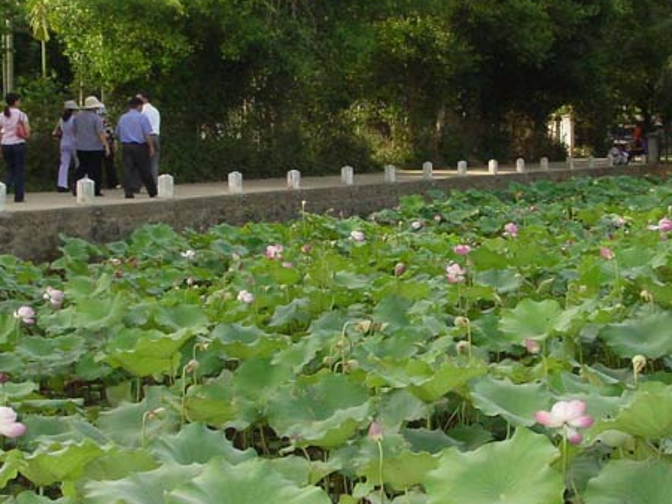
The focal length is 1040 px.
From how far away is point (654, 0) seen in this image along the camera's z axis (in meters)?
29.2

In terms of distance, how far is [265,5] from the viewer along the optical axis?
16.5 meters

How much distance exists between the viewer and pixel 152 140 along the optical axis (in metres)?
13.3

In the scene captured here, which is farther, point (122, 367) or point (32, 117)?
point (32, 117)

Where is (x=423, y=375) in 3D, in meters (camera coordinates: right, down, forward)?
(0.23, 0.32, 2.73)

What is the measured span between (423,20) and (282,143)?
15.2ft

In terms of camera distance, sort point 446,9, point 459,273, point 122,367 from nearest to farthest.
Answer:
1. point 122,367
2. point 459,273
3. point 446,9

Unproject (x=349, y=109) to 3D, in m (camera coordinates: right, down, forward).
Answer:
(0.28, -2.99, 21.69)

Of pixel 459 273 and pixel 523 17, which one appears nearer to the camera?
pixel 459 273

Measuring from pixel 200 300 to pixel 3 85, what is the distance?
54.3 ft

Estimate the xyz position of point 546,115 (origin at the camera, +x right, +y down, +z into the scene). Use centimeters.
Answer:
(545, -354, 2678)

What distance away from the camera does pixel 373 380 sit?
2809mm

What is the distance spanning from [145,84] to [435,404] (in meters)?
15.3

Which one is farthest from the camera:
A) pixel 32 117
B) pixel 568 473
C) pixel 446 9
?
pixel 446 9

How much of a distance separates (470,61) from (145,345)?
20024 millimetres

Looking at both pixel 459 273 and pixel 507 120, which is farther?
pixel 507 120

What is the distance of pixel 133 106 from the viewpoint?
12.7 meters

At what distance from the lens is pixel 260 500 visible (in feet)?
5.94

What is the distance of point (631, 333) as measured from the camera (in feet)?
10.9

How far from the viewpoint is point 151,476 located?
198 centimetres

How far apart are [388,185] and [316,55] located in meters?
3.00

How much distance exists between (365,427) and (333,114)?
722 inches

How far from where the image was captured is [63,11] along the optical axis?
15919mm
